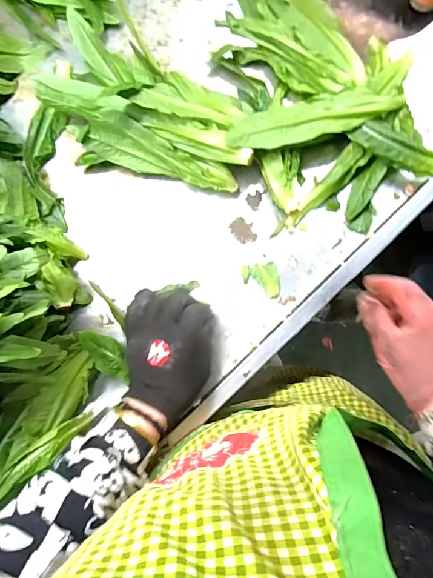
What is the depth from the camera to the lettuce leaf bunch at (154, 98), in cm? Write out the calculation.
Edge pixels: (41, 76), (238, 189)
Physical span across the line of sight ≈ 26.6 cm
Span in pixels = √((238 - 41)² + (189 - 76)²) = 227 px
Focal length ≈ 410 px
Distance from the camera = focal length × physical span / span in pixels = 410 × 26.6 / 227 = 48.0 cm
